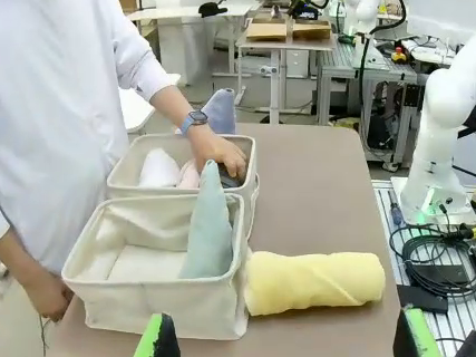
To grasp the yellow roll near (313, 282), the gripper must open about 8.6 cm.
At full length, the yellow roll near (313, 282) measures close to 22.7 cm.
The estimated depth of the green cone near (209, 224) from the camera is 63.5 cm.
